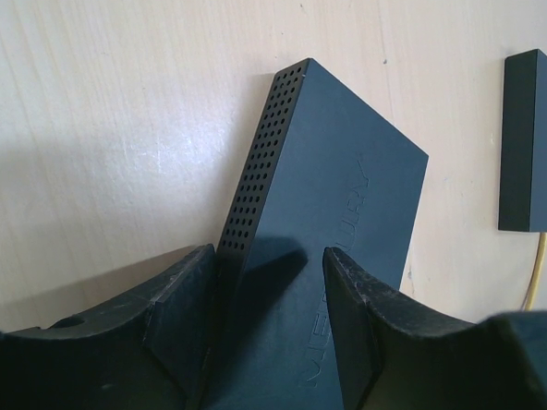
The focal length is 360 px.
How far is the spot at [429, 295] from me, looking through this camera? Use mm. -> Roughly 253 millimeters.
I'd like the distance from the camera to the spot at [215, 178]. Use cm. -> It's 15.4 centimeters away.
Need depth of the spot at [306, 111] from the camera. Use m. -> Close to 0.149 meters.
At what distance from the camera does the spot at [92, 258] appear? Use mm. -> About 126 millimeters.
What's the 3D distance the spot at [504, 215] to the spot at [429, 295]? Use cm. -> Roughly 12.7 centimeters in a straight line.
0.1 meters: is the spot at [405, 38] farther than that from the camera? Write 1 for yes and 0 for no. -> 1
